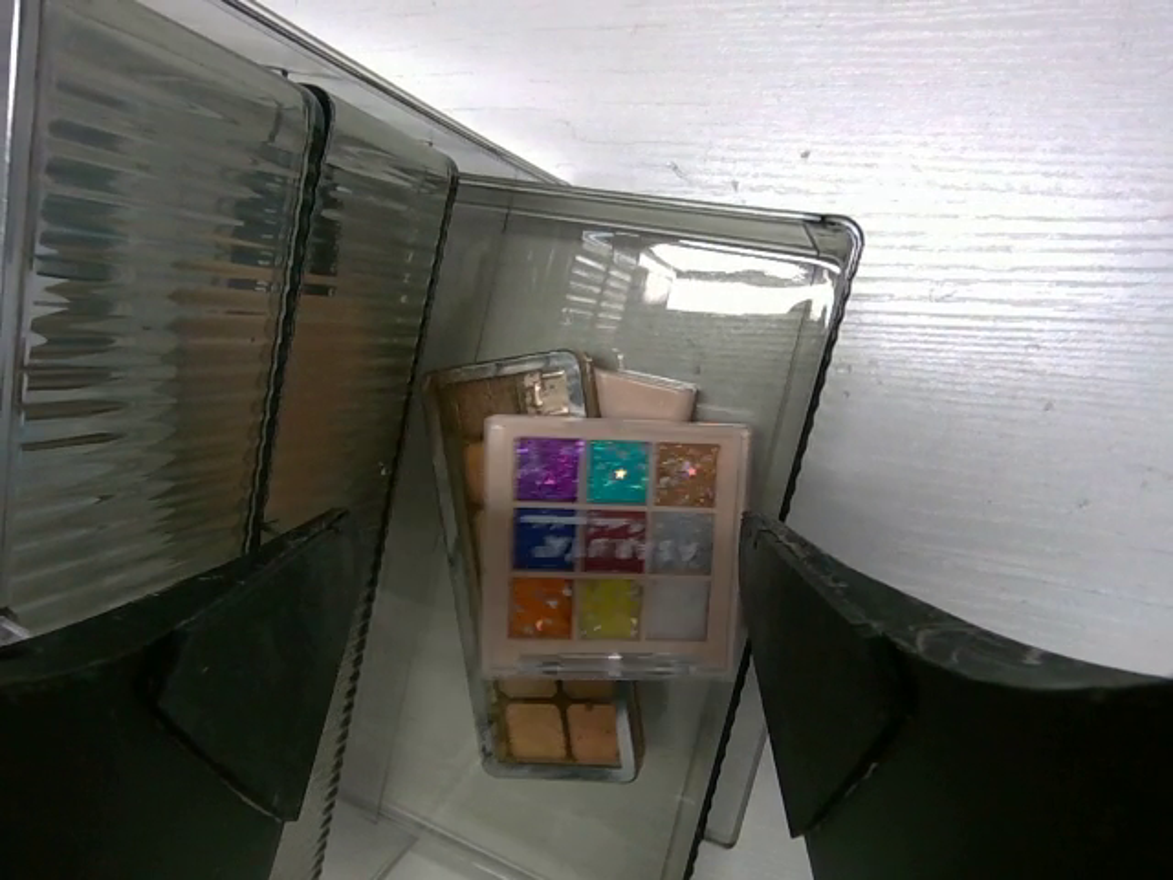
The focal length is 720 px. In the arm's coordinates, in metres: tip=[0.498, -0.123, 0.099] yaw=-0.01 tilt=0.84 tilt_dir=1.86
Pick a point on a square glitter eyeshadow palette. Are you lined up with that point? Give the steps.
Square glitter eyeshadow palette: at (613, 514)
Going straight down, the gripper lands at: (592, 503)
Gap right in the picture ~ 0.005 m
Gap up in the picture ~ -0.003 m
Picture right, in the arm's axes = (cos(yaw), sin(yaw)) = (cos(-0.01), sin(-0.01)) = (1.000, -0.010)
Picture up, in the arm's axes = (-sin(yaw), cos(yaw)) = (0.010, 1.000)
Move = gap right * picture right + gap up * picture up = 0.005 * (1.000, -0.010) + (-0.003) * (0.010, 1.000) = (0.005, -0.003) m
Goal = tip + move = (0.498, -0.123) + (0.005, -0.003) = (0.503, -0.126) m
Distance to move = sqrt(0.005**2 + (-0.003)**2) = 0.006 m
Lined up (within 0.02 m)? 0.006 < 0.02, so yes
